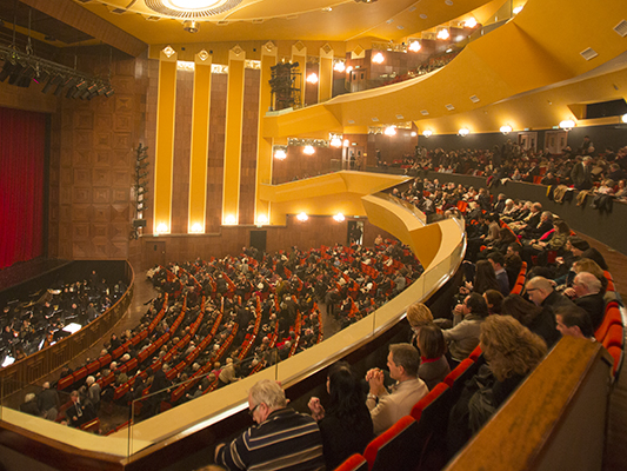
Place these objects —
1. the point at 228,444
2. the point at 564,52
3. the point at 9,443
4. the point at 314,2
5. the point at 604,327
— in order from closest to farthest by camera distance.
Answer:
1. the point at 228,444
2. the point at 9,443
3. the point at 604,327
4. the point at 564,52
5. the point at 314,2

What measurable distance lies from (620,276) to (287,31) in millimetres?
13776

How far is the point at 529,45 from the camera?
7.05 meters

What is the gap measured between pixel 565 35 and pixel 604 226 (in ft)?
8.92

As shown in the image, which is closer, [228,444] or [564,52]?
[228,444]

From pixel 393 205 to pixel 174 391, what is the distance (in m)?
9.94

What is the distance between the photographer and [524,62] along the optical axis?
743 cm

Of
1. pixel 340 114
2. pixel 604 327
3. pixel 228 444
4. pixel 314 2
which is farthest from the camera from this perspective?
pixel 340 114

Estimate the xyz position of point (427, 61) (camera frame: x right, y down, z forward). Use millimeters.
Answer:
(3150, -4781, 12699)

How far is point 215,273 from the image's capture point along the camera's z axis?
13.7 metres

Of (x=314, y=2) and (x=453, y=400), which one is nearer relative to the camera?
(x=453, y=400)

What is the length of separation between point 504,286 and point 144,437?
3613 mm

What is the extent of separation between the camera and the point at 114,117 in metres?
13.4

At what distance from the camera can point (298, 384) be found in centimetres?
232

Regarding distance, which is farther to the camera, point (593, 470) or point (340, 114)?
point (340, 114)

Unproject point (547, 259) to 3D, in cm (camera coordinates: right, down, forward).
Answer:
(271, 28, 529)

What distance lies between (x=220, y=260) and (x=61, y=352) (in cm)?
810

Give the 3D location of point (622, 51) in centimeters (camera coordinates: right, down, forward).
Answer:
(396, -236, 584)

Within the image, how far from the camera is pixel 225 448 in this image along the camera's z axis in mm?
1848

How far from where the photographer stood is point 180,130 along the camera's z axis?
16.7 meters

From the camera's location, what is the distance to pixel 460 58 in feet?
27.8

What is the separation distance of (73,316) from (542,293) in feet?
32.2

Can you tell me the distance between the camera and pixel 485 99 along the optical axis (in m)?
9.38
